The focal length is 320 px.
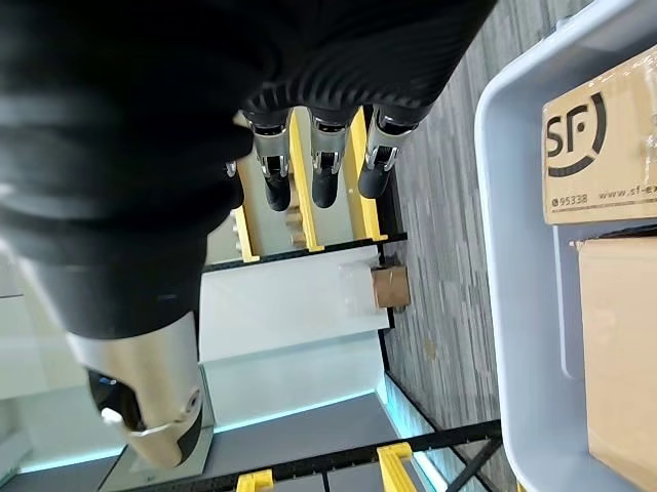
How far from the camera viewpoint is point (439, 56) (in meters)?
0.08

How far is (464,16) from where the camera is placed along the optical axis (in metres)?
0.08

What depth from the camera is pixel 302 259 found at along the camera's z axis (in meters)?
1.80

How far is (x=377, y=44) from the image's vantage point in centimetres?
7.5

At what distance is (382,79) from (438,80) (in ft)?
0.06

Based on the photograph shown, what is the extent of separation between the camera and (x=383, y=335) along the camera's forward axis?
2.07 meters

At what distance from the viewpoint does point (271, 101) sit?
99mm

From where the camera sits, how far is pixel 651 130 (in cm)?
25.8

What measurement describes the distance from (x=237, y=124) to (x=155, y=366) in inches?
2.56

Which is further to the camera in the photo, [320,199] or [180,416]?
[320,199]

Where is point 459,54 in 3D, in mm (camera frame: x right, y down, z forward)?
(38, -54, 85)

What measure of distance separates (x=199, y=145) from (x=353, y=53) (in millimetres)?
44

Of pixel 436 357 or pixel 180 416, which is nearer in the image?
pixel 180 416

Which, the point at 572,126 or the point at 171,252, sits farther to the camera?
the point at 572,126

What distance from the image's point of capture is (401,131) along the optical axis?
0.437 ft

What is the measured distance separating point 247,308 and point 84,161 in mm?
1874

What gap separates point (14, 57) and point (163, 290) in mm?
48

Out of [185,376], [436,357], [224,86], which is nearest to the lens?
[224,86]

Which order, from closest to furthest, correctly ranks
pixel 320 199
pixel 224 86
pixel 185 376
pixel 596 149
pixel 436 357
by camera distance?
pixel 224 86 → pixel 185 376 → pixel 320 199 → pixel 596 149 → pixel 436 357

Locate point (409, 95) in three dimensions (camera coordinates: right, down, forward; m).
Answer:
(0.030, -0.051, 0.100)

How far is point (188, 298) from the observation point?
8.3cm

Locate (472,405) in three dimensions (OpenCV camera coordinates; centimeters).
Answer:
(64.7, 58.2, 130.9)
